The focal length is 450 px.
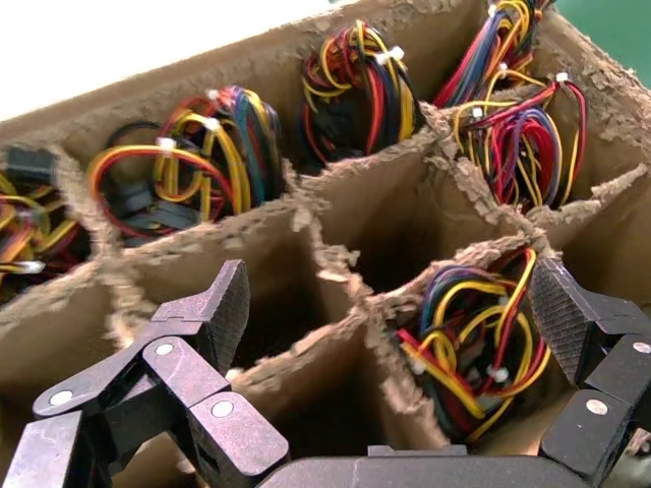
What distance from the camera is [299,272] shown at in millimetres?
266

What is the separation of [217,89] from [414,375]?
0.616 feet

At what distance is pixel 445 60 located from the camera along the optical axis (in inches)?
12.22

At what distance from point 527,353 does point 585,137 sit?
14.2 cm

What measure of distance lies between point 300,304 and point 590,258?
20.1cm

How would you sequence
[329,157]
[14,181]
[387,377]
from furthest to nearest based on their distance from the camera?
[329,157], [14,181], [387,377]

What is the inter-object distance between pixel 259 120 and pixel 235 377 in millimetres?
116

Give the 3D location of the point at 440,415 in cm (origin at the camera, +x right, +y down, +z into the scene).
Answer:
(5.6, 8.3, 20.9)

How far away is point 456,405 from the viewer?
0.210m

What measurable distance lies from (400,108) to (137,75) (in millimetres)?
138

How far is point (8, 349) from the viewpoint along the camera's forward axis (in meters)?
0.210

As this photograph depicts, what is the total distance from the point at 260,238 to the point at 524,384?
150 millimetres

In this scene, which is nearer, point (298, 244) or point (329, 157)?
point (298, 244)

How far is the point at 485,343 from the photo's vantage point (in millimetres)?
217

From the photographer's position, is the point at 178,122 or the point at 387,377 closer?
the point at 387,377

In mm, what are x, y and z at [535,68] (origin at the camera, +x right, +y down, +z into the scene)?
(134, -112, 273)

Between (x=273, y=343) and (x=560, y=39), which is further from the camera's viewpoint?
(x=273, y=343)

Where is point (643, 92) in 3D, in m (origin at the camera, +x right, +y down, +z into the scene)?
(0.179, -0.086, 0.235)

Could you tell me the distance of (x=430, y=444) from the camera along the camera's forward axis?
180mm

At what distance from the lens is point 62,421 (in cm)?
8.3

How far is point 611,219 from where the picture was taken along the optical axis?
10.30 inches

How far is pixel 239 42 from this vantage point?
9.89 inches

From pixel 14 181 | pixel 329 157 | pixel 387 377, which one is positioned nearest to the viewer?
pixel 387 377
